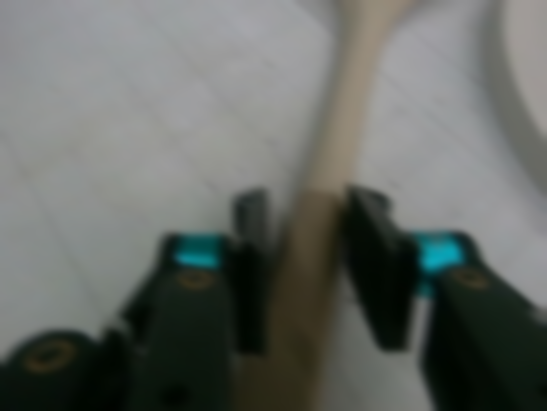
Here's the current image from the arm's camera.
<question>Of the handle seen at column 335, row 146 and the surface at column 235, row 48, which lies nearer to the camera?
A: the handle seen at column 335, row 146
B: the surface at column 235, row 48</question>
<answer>A</answer>
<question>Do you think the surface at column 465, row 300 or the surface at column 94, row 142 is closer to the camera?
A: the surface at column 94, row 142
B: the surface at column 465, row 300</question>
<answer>B</answer>
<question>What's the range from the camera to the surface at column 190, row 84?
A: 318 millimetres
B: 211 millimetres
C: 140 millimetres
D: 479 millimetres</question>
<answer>C</answer>
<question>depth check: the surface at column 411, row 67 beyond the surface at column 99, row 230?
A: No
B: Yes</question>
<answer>B</answer>
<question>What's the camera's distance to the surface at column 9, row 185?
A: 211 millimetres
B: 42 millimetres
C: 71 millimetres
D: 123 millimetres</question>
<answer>D</answer>
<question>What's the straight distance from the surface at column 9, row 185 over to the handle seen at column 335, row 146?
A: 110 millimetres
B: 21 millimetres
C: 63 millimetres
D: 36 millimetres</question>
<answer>A</answer>
